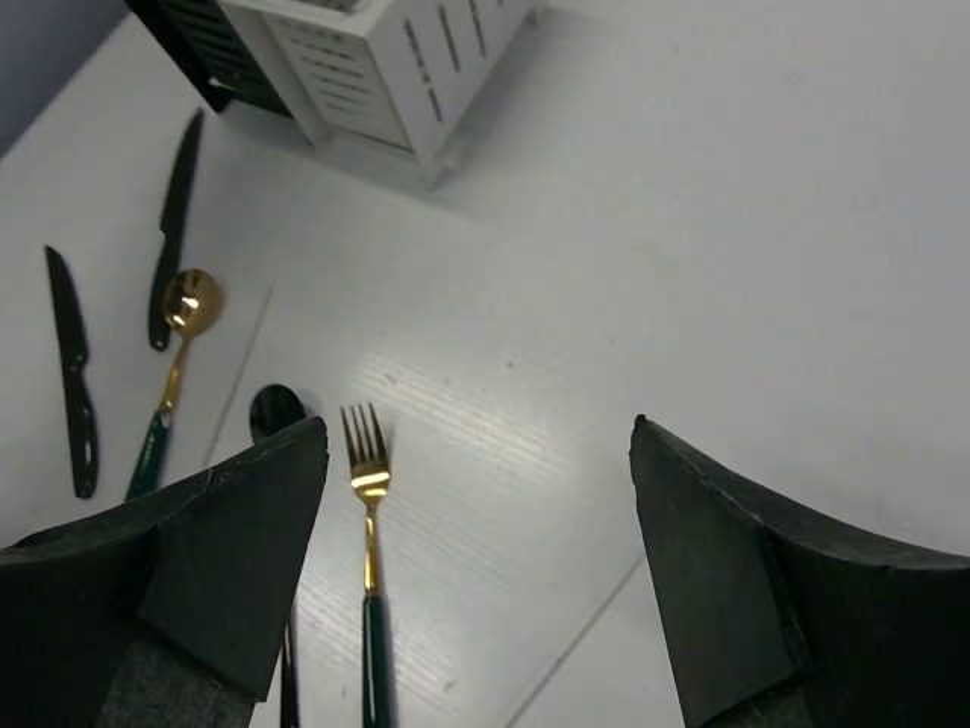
How much more forward travel do the fingers need to be level with the gold spoon in centimeters? Answer: Roughly 20.8 cm ahead of the tips.
Is the gold fork less than 50 cm from where the fingers end? Reply YES or NO. Answer: YES.
For the next grasp on the gold spoon, shift left or shift right? Answer: Left, that's it.
